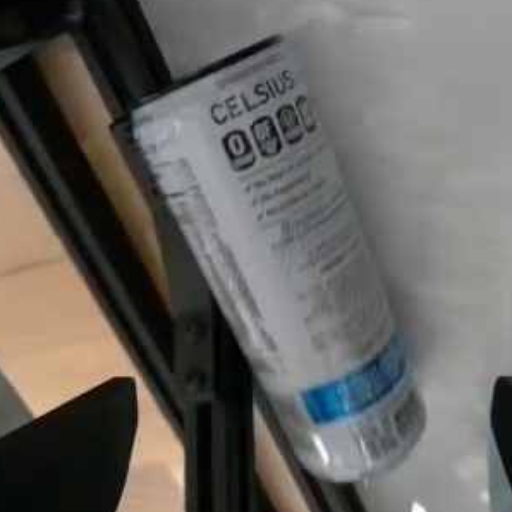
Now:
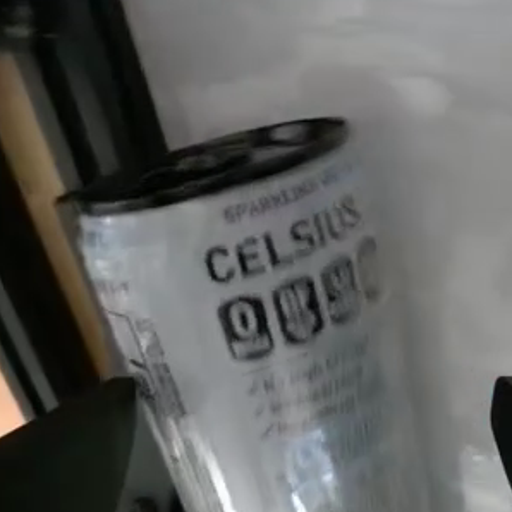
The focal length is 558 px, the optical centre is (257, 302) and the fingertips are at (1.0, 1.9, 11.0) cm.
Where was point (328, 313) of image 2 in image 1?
[283, 138]
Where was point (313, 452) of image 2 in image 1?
[291, 227]
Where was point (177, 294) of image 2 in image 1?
[197, 136]
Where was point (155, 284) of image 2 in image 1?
[184, 133]
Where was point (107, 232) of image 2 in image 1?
[151, 112]
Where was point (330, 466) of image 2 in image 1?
[304, 236]
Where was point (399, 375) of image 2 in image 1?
[339, 183]
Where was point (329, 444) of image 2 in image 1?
[299, 221]
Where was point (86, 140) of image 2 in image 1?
[125, 83]
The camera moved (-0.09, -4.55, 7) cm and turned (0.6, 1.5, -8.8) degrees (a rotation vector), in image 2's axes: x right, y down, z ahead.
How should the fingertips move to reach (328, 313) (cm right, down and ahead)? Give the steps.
Match in image 1: (283, 138)
Lens distortion: small
Without the rotation = (283, 138) rotated by (-0.6, -1.5, 8.8) degrees = (293, 149)
Shift in y = 149 - 313 = -164 px
Pixels from centre = 149 - 302 = -153 px
Depth = (focal length · move down - pixels from centre · move ahead) / shift = (558 · (-4.55) - (-153) · 7) / (-164) = (-2538.9 - (-1071)) / (-164) = -1467.9 / (-164) = 9.0 cm
Right of the camera = (x - centre x) · depth / focal length = (328 - 257) · 9.0 / 558 = 1.1 cm
Down from the camera = (y - centre y) · depth / focal length = (313 - 302) · 9.0 / 558 = 0.2 cm
Offset = (right, down, depth) - fingertips = (1.1, 0.2, 9.0) - (1.0, 1.9, 11.0) = (0.1, -1.7, -2.0) cm
Between the fingers? no
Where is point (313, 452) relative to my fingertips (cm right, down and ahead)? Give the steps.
Match in image 1: (291, 227)
Lens distortion: small
Without the rotation = (291, 227) rotated by (-0.6, -1.5, 8.8) degrees = (287, 238)
Shift in y = 238 - 452 = -214 px
Pixels from centre = 238 - 302 = -64 px
Depth = (focal length · move down - pixels from centre · move ahead) / shift = (558 · (-4.55) - (-64) · 7) / (-214) = (-2538.9 - (-448)) / (-214) = -2090.9 / (-214) = 9.8 cm
Right of the camera = (x - centre x) · depth / focal length = (313 - 257) · 9.8 / 558 = 1.0 cm
Down from the camera = (y - centre y) · depth / focal length = (452 - 302) · 9.8 / 558 = 2.6 cm
Offset = (right, down, depth) - fingertips = (1.0, 2.6, 9.8) - (1.0, 1.9, 11.0) = (0.0, 0.7, -1.2) cm
Between the fingers? yes
